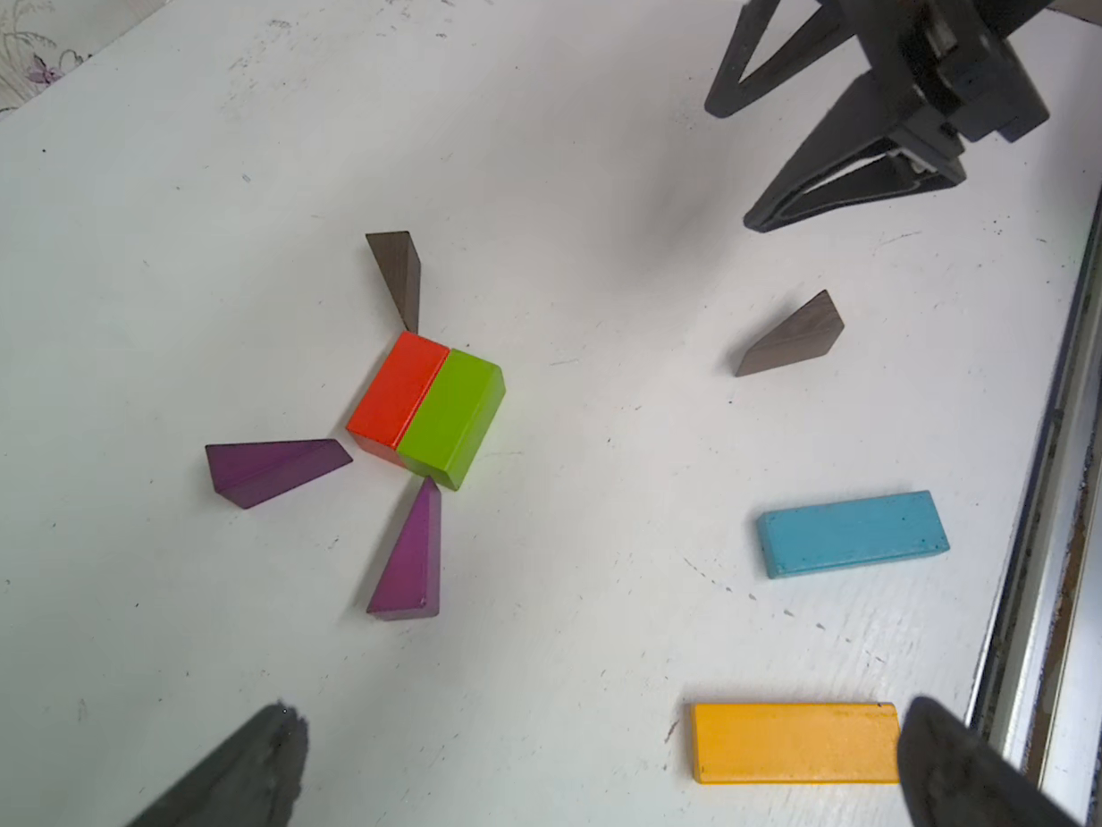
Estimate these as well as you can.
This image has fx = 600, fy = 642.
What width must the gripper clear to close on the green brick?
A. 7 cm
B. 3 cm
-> B. 3 cm
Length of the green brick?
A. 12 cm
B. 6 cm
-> B. 6 cm
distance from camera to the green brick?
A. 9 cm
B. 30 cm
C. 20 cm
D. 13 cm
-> B. 30 cm
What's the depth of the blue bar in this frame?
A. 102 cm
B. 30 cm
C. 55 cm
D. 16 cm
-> B. 30 cm
